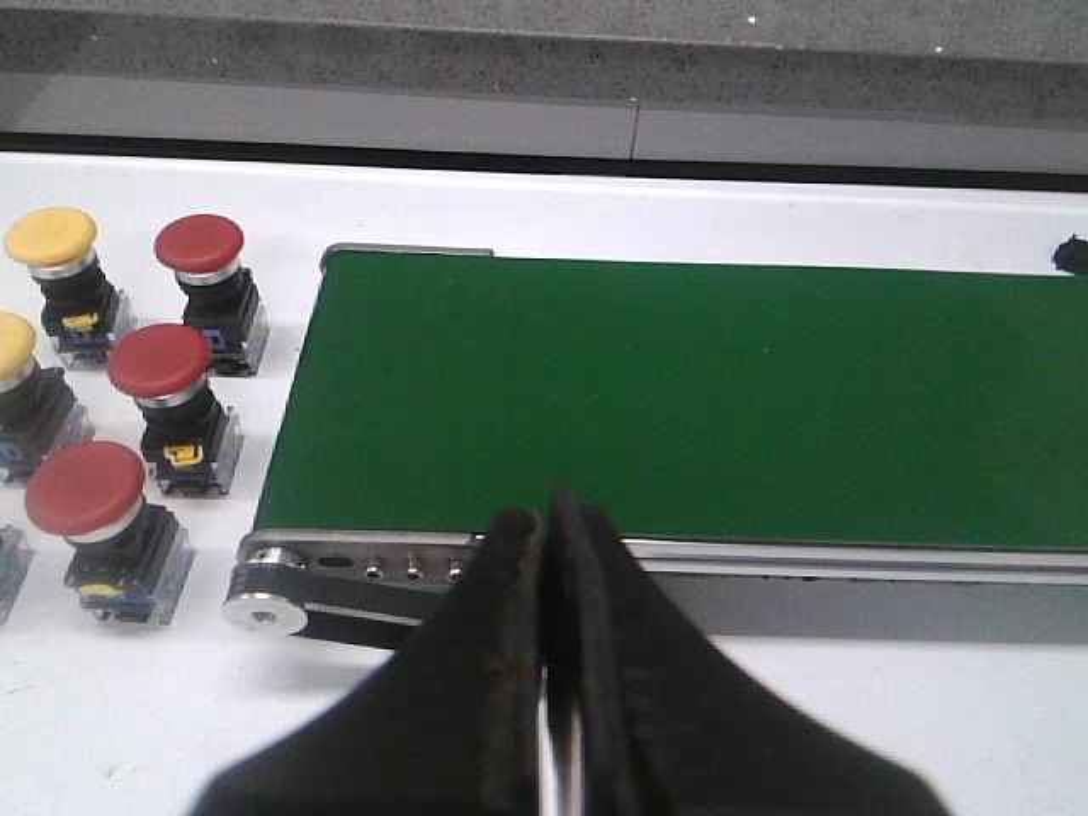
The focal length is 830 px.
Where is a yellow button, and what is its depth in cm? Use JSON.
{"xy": [51, 237], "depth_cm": 37.6}
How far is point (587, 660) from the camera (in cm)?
8.1
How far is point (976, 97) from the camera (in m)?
0.52
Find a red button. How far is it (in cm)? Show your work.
Location: (89, 483)
Opposite edges: (28, 487), (141, 487)
Size in pixels = 141 − 28 = 113 px
Physical size ≈ 3.8 cm
Depth = focal length × physical size ÷ size in pixels = 830 × 3.8 ÷ 113 = 27.9 cm
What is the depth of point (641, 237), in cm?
51.5
